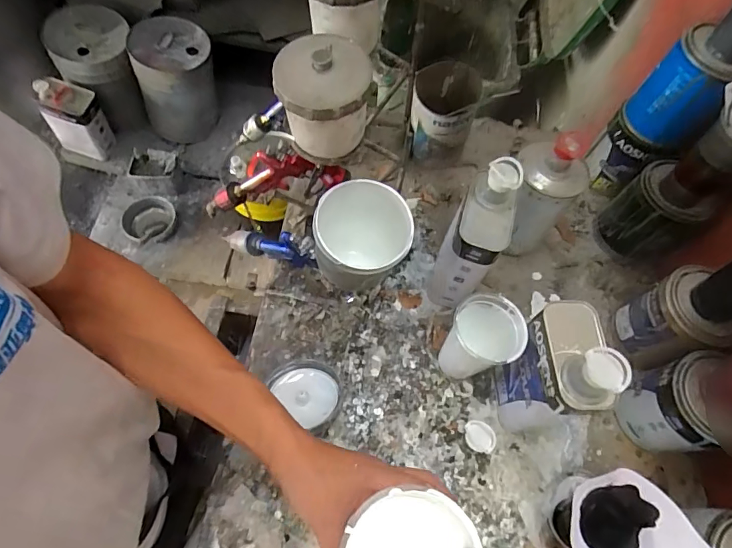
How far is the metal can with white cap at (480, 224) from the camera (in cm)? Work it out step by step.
Endpoints: (516, 159), (442, 308)
Real span ≈ 22.5 cm
Apparent span = √((516 − 442)² + (308 − 159)²) = 166 px
Focal length ≈ 450 px
Distance = focal length × real span / apparent span = 450 × 22.5 / 166 = 61.0 cm
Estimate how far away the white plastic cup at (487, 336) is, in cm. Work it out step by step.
Endpoints: (444, 340), (528, 340)
Real span ≈ 10.9 cm
Apparent span = 528 − 444 = 84 px
Distance = focal length × real span / apparent span = 450 × 10.9 / 84 = 58.4 cm
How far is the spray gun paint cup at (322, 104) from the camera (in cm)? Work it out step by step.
Endpoints: (322, 34), (322, 160)
Real span ≈ 14.2 cm
Apparent span = 160 − 34 = 126 px
Distance = focal length × real span / apparent span = 450 × 14.2 / 126 = 50.7 cm
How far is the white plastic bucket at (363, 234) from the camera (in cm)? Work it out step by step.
Endpoints: (363, 179), (363, 289)
Real span ≈ 12.0 cm
Apparent span = 289 − 179 = 110 px
Distance = focal length × real span / apparent span = 450 × 12.0 / 110 = 49.1 cm
